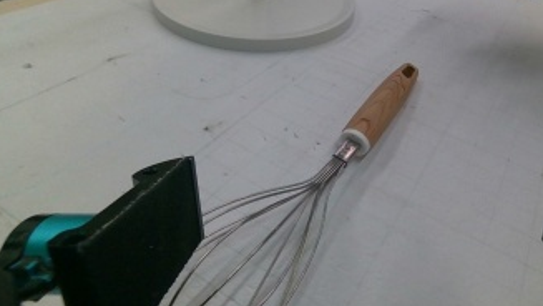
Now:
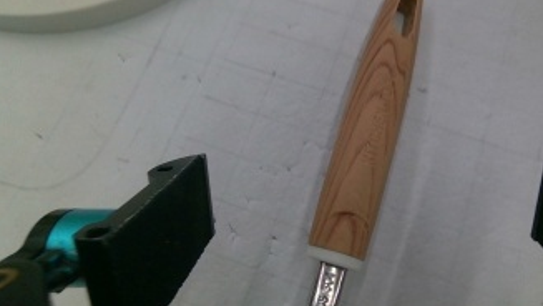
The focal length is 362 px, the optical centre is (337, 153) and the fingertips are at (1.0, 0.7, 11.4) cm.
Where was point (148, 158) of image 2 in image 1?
[257, 99]
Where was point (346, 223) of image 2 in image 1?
[365, 123]
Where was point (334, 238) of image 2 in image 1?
[358, 126]
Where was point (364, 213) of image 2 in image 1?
[375, 123]
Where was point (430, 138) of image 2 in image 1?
[414, 125]
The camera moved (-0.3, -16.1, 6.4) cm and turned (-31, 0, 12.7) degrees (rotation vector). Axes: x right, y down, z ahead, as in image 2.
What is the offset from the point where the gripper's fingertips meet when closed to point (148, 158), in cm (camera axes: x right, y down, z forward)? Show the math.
Same point in image 1: (257, 99)
Lens distortion: small
With the camera's turn undone = (257, 99) rotated by (31, 0, -12.7) degrees = (198, -115)
Disparity in y = -115 - 158 = -273 px
Pixels from centre = -115 - 153 = -268 px
Depth = (focal length * move down - pixels from centre * move ahead) / disparity = (362 * (-16.1) - (-268) * 6.4) / (-273) = (-5828.2 - (-1715.2)) / (-273) = -4113 / (-273) = 15.1 cm
Right of the camera = (x - centre x) * depth / focal length = (148 - 337) * 15.1 / 362 = -7.9 cm
Down from the camera = (y - centre y) * depth / focal length = (158 - 153) * 15.1 / 362 = 0.2 cm
From the fingertips = (right, down, depth) - fingertips = (-7.9, 0.2, 15.1) - (1.0, 0.7, 11.4) = (-8.9, -0.5, 3.7) cm
Between the fingers? no
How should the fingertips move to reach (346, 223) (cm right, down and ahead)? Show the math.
Same point in image 1: (365, 123)
Lens distortion: small
With the camera's turn undone = (365, 123) rotated by (31, 0, -12.7) degrees = (337, -113)
Disparity in y = -113 - 223 = -336 px
Pixels from centre = -113 - 153 = -266 px
Depth = (focal length * move down - pixels from centre * move ahead) / disparity = (362 * (-16.1) - (-266) * 6.4) / (-336) = (-5828.2 - (-1702.4)) / (-336) = -4125.8 / (-336) = 12.3 cm
Right of the camera = (x - centre x) * depth / focal length = (346 - 337) * 12.3 / 362 = 0.3 cm
Down from the camera = (y - centre y) * depth / focal length = (223 - 153) * 12.3 / 362 = 2.4 cm
From the fingertips = (right, down, depth) - fingertips = (0.3, 2.4, 12.3) - (1.0, 0.7, 11.4) = (-0.7, 1.7, 0.9) cm
Between the fingers? no
